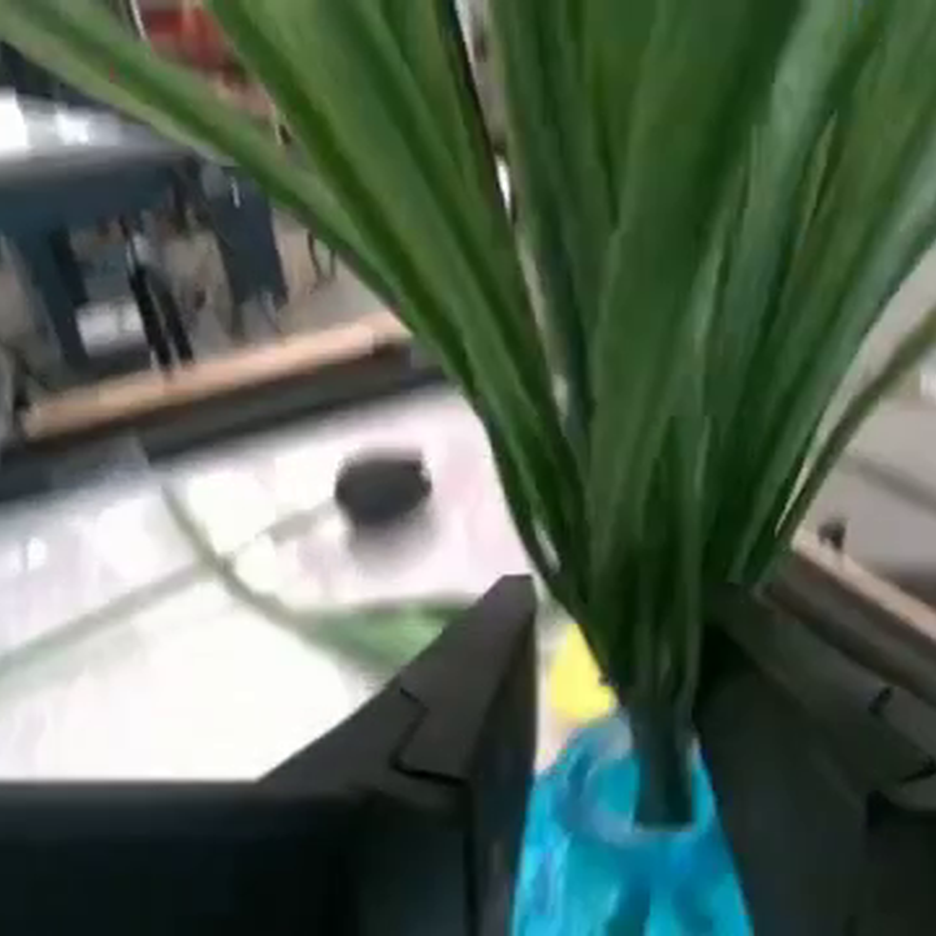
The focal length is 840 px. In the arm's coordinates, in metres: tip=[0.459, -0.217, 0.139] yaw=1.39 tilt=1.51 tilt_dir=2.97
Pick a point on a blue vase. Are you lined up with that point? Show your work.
Blue vase: at (581, 854)
Spot straight below the gripper: (616, 612)
Offset right in the picture ~ -0.009 m
Offset up in the picture ~ 0.001 m
Picture right, in the arm's axes = (cos(yaw), sin(yaw)) = (cos(1.39), sin(1.39)) = (0.180, 0.984)
Picture up, in the arm's axes = (-sin(yaw), cos(yaw)) = (-0.984, 0.180)
Move = offset right * picture right + offset up * picture up = -0.009 * (0.180, 0.984) + 0.001 * (-0.984, 0.180) = (-0.003, -0.009) m
New position = tip + move = (0.459, -0.217) + (-0.003, -0.009) = (0.456, -0.226) m
Length of the move = sqrt((-0.003)**2 + (-0.009)**2) = 0.009 m
Lined up (within 0.02 m)? 0.009 < 0.02, so yes
